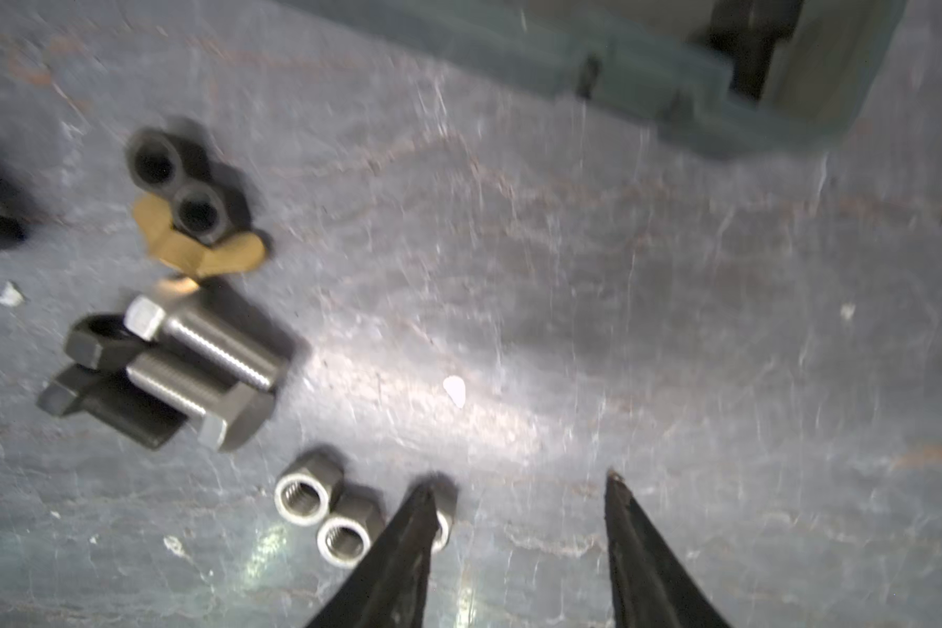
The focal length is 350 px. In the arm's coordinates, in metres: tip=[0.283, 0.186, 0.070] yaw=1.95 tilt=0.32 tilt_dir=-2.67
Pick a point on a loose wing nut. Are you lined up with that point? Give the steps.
Loose wing nut: pixel (202, 250)
Spot straight below the gripper: (526, 408)
Offset right in the image: about -0.124 m
Offset up in the image: about 0.064 m
Image right, in the arm's axes = (cos(yaw), sin(yaw)) = (cos(1.95), sin(1.95)) = (-0.370, 0.929)
Image up, in the arm's axes = (-sin(yaw), cos(yaw)) = (-0.929, -0.370)
Move = offset right * image right + offset up * image up = -0.124 * (-0.370, 0.929) + 0.064 * (-0.929, -0.370) = (-0.014, -0.139) m
Goal = tip + move = (0.283, 0.186) + (-0.014, -0.139) = (0.269, 0.047) m
Distance to move = sqrt((-0.014)^2 + (-0.139)^2) = 0.140 m
Lined up (within 0.02 m)? 0.140 >= 0.02, so no
